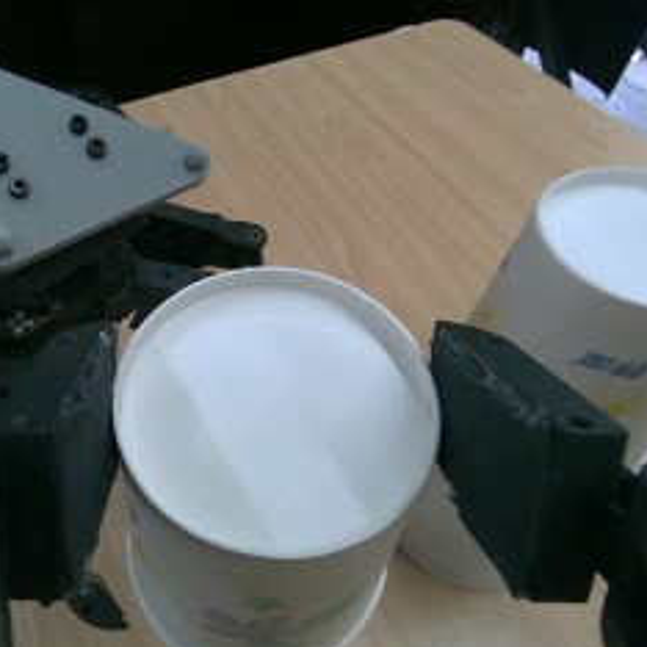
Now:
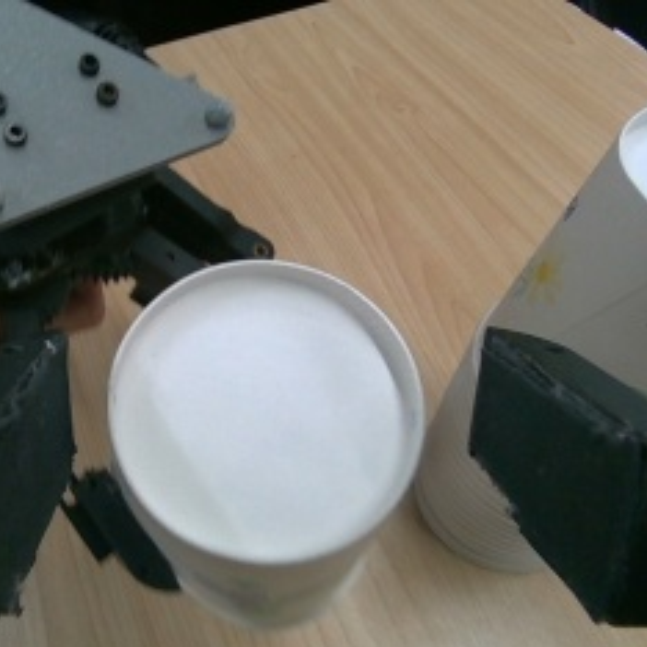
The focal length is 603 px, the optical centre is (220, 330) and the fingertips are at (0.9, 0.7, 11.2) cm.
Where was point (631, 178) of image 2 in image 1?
[549, 238]
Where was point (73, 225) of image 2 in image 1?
[71, 269]
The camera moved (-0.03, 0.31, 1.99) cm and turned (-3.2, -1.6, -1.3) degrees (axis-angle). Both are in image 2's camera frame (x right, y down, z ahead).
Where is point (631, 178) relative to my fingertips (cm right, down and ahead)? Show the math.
In image 1: (549, 238)
Lens distortion: small
Corrected for the turn = (549, 238) rotated by (3.2, 1.6, 1.3) degrees = (577, 209)
Shift in x = 577 - 631 = -54 px
Pixels from centre = 577 - 220 = 357 px
Depth = (focal length * move right - pixels from centre * move ahead) / shift = (603 * (-0.03) - 357 * 1.99) / (-54) = (-18.09 - 710.43) / (-54) = -728.52 / (-54) = 13.5 cm
Right of the camera = (x - centre x) * depth / focal length = (631 - 220) * 13.5 / 603 = 9.2 cm
Down from the camera = (y - centre y) * depth / focal length = (178 - 330) * 13.5 / 603 = -3.4 cm
Offset = (right, down, depth) - fingertips = (9.2, -3.4, 13.5) - (0.9, 0.7, 11.2) = (8.3, -4.1, 2.3) cm
Between the fingers? no
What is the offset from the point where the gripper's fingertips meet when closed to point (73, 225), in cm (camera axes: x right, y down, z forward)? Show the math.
In image 1: (71, 269)
Lens distortion: small
Corrected for the turn = (71, 269) rotated by (3.2, 1.6, 1.3) degrees = (90, 232)
Shift in x = 90 - 73 = 17 px
Pixels from centre = 90 - 220 = -130 px
Depth = (focal length * move right - pixels from centre * move ahead) / shift = (603 * (-0.03) - (-130) * 1.99) / 17 = (-18.09 - (-258.7)) / 17 = 240.61 / 17 = 14.2 cm
Right of the camera = (x - centre x) * depth / focal length = (73 - 220) * 14.2 / 603 = -3.5 cm
Down from the camera = (y - centre y) * depth / focal length = (225 - 330) * 14.2 / 603 = -2.5 cm
Offset = (right, down, depth) - fingertips = (-3.5, -2.5, 14.2) - (0.9, 0.7, 11.2) = (-4.4, -3.2, 3.0) cm
Between the fingers? no
